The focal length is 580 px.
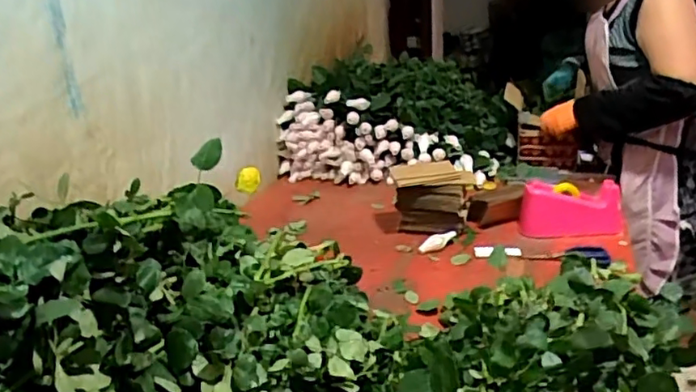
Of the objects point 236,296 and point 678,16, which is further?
point 678,16

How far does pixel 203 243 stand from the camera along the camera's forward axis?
81.2cm

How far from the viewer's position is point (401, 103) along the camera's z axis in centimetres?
181.0

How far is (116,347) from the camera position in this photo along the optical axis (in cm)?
65.2

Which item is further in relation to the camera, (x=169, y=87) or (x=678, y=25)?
(x=678, y=25)

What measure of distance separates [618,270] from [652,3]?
0.687m

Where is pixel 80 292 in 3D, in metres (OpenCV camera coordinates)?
(-0.289, 0.104, 0.630)

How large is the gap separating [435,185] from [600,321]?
0.627 meters

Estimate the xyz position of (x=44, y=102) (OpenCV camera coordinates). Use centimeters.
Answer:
(-49.4, -15.2, 95.2)

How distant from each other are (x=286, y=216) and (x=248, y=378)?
0.884 m

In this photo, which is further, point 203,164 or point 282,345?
point 203,164

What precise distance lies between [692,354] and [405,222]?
0.716 meters

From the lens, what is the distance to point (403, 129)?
1.719m

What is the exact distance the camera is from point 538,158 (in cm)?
165.9

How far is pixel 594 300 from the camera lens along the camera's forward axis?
73.5 cm

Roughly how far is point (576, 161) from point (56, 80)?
1.334m

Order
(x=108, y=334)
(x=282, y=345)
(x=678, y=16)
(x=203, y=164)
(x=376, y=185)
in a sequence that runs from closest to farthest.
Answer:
(x=108, y=334) → (x=282, y=345) → (x=203, y=164) → (x=678, y=16) → (x=376, y=185)

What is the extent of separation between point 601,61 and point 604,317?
1.169 metres

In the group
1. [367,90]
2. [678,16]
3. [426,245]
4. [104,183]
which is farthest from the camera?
[367,90]

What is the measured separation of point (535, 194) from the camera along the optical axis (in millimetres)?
1313

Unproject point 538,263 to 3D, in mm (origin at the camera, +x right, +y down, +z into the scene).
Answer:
(374, 133, 1146)

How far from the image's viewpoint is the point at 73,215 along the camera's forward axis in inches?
27.69

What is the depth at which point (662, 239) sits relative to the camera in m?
1.516
